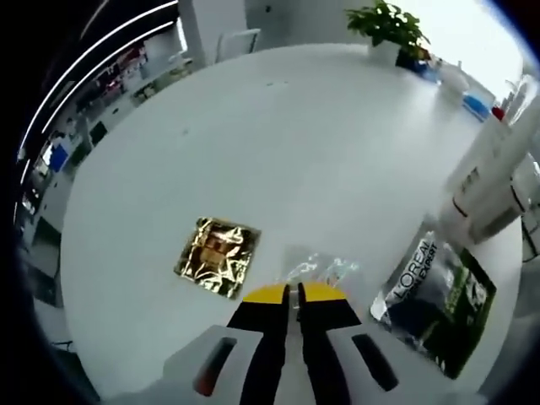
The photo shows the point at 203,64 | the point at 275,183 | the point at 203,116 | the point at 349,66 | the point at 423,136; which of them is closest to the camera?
the point at 275,183

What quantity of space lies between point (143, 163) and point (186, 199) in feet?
0.509

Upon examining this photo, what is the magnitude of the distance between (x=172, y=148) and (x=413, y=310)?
1.186 feet

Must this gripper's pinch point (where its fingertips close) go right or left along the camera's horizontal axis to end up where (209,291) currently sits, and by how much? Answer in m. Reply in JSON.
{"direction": "left", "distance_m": 0.061}

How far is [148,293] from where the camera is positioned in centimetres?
12.1

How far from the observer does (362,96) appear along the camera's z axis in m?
0.283

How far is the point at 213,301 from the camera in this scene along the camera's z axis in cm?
12.1

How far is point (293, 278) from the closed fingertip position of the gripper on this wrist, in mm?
9

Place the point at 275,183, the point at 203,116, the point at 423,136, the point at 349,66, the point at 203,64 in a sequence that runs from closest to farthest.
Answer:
the point at 275,183, the point at 423,136, the point at 203,116, the point at 349,66, the point at 203,64

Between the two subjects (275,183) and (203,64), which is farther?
(203,64)

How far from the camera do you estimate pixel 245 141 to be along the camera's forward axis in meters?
0.218

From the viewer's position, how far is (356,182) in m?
0.171

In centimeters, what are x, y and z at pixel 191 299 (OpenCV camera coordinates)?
(-8.0, 7.8, 12.1)

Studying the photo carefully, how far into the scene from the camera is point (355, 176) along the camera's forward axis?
17.6 cm

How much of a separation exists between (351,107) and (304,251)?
9.99 inches

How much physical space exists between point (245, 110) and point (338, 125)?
0.154m

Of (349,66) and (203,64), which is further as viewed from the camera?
(203,64)

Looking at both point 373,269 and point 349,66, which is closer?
point 373,269

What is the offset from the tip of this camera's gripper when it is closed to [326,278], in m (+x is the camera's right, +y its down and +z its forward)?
(0.033, 0.003, 0.003)

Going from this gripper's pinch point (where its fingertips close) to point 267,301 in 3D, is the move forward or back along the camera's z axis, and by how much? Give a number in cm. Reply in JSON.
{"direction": "back", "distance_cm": 3.8}

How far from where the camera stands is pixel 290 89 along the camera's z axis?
306 millimetres

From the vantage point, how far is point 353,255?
0.441ft

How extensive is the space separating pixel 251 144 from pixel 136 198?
0.597ft

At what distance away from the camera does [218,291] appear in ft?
0.411

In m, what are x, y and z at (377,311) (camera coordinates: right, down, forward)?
(0.068, 0.078, 0.105)

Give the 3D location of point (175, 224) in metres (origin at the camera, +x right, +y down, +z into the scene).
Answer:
(-0.116, 0.017, 0.160)

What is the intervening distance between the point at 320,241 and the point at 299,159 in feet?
0.317
